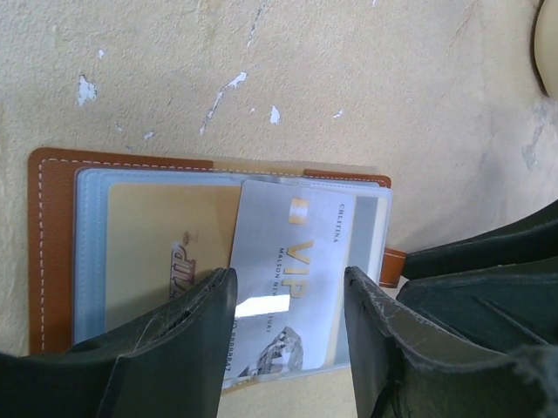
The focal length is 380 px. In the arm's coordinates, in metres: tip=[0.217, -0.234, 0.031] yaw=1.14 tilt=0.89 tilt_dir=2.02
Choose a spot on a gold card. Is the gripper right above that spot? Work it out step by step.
Gold card: pixel (170, 219)
Spot straight below the gripper: (268, 266)
Gap right in the picture ≈ -0.039 m
Gap up in the picture ≈ 0.024 m
Picture right, in the arm's axes = (cos(yaw), sin(yaw)) = (cos(1.14), sin(1.14)) = (0.418, 0.909)
Picture up, in the arm's axes = (-sin(yaw), cos(yaw)) = (-0.909, 0.418)
Move = gap right · picture right + gap up · picture up = -0.039 · (0.418, 0.909) + 0.024 · (-0.909, 0.418) = (-0.038, -0.025) m
New position = tip + move = (0.217, -0.234) + (-0.038, -0.025) = (0.179, -0.259) m
Distance to move = √((-0.038)² + (-0.025)²) = 0.045 m
Lined up (within 0.02 m)? 0.045 ≥ 0.02, so no
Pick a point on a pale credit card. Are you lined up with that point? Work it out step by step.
Pale credit card: pixel (293, 222)
Spot straight below the gripper: (268, 266)
Gap right in the picture ≈ 0.012 m
Gap up in the picture ≈ 0.018 m
Picture right, in the arm's axes = (cos(yaw), sin(yaw)) = (cos(1.14), sin(1.14)) = (0.418, 0.909)
Picture up, in the arm's axes = (-sin(yaw), cos(yaw)) = (-0.909, 0.418)
Move = gap right · picture right + gap up · picture up = 0.012 · (0.418, 0.909) + 0.018 · (-0.909, 0.418) = (-0.011, 0.018) m
New position = tip + move = (0.217, -0.234) + (-0.011, 0.018) = (0.206, -0.216) m
Distance to move = √((-0.011)² + 0.018²) = 0.021 m
Lined up (within 0.02 m)? 0.021 ≥ 0.02, so no
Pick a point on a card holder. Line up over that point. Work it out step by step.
Card holder: pixel (54, 165)
Spot straight below the gripper: (268, 266)
Gap right in the picture ≈ -0.072 m
Gap up in the picture ≈ 0.045 m
Picture right, in the arm's axes = (cos(yaw), sin(yaw)) = (cos(1.14), sin(1.14)) = (0.418, 0.909)
Picture up, in the arm's axes = (-sin(yaw), cos(yaw)) = (-0.909, 0.418)
Move = gap right · picture right + gap up · picture up = -0.072 · (0.418, 0.909) + 0.045 · (-0.909, 0.418) = (-0.071, -0.047) m
New position = tip + move = (0.217, -0.234) + (-0.071, -0.047) = (0.146, -0.281) m
Distance to move = √((-0.071)² + (-0.047)²) = 0.085 m
Lined up to begin with (within 0.02 m)? 0.085 ≥ 0.02, so no
